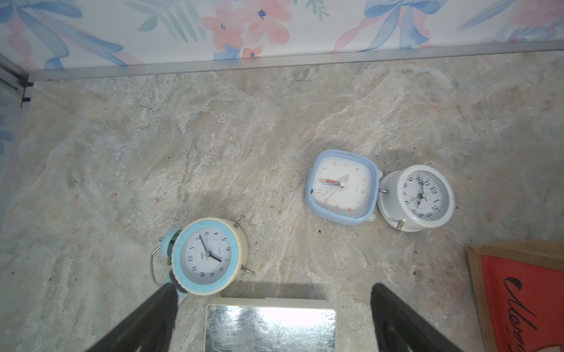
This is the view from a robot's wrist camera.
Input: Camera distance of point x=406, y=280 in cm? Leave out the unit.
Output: 27.8
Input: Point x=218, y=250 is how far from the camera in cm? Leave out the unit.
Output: 23.5
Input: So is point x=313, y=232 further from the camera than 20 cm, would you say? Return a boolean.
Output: true
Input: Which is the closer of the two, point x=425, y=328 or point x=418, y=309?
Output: point x=425, y=328
